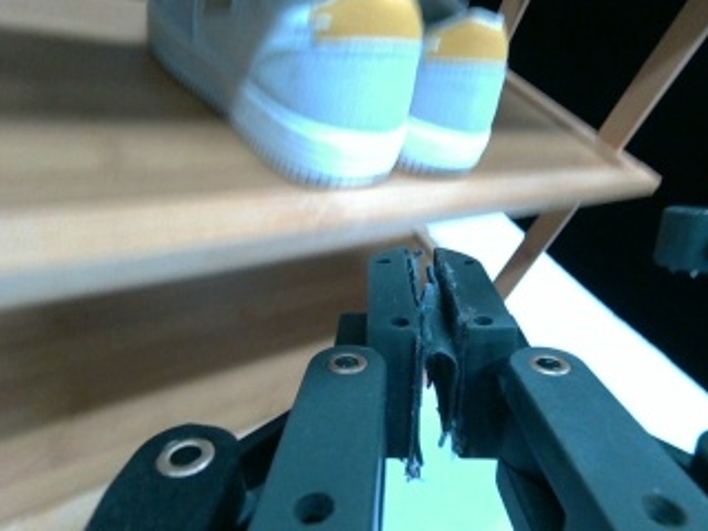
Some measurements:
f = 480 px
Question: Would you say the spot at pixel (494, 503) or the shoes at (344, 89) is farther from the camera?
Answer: spot at pixel (494, 503)

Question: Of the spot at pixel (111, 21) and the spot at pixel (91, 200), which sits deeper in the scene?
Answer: spot at pixel (111, 21)

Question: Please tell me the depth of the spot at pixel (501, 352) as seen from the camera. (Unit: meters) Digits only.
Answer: 0.076

